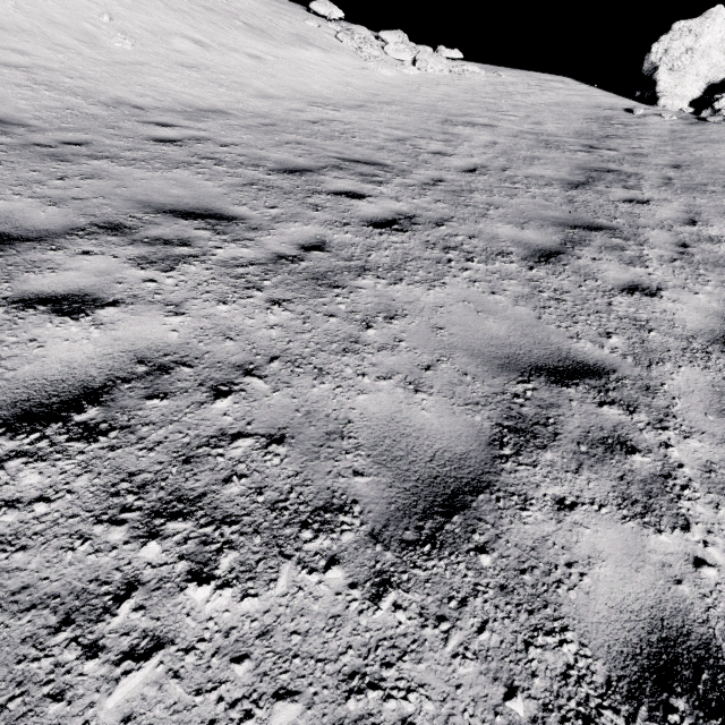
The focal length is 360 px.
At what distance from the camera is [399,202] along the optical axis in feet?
18.7

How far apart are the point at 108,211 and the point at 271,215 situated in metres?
1.70

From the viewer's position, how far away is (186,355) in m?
2.51

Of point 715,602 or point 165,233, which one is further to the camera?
point 165,233

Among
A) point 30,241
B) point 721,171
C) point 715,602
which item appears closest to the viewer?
point 715,602

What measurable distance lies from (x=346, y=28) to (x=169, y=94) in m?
11.7

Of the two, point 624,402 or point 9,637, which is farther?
point 624,402

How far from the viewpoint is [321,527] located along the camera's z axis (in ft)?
5.76

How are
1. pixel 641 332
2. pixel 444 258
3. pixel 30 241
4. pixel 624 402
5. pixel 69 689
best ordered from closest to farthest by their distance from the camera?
pixel 69 689 → pixel 624 402 → pixel 30 241 → pixel 641 332 → pixel 444 258

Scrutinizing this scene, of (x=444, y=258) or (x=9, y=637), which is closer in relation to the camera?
(x=9, y=637)

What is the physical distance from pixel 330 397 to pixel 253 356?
664mm

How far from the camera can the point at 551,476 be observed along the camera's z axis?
217cm

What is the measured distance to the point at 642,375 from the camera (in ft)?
10.2

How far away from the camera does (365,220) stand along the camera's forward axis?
4941 mm

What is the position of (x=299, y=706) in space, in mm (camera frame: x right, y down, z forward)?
(-222, 1213, 1279)

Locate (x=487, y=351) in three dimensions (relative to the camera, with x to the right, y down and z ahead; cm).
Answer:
(105, -9, 305)

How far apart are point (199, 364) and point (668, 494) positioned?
3.08 m

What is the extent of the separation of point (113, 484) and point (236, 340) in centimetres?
124

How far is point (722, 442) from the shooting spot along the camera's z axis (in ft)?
8.57

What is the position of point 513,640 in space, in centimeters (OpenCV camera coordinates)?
(63, 117, 152)

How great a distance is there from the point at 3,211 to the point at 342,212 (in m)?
3.56

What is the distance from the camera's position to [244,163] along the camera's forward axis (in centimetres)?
583

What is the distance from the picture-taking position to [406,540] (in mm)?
1764
